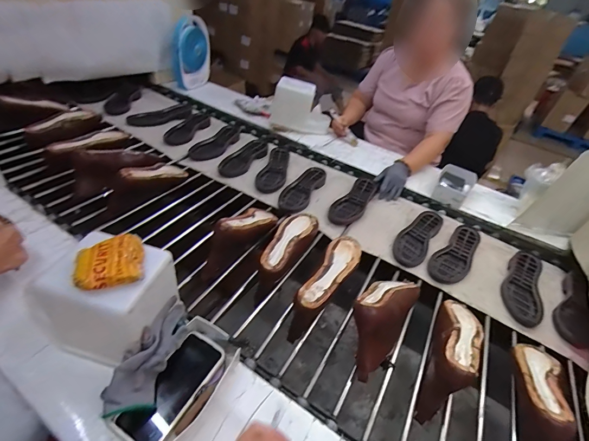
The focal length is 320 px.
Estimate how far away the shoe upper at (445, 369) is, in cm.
63.7
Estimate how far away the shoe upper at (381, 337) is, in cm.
66.5
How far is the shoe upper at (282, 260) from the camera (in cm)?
80.7
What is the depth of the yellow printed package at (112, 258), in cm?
46.9
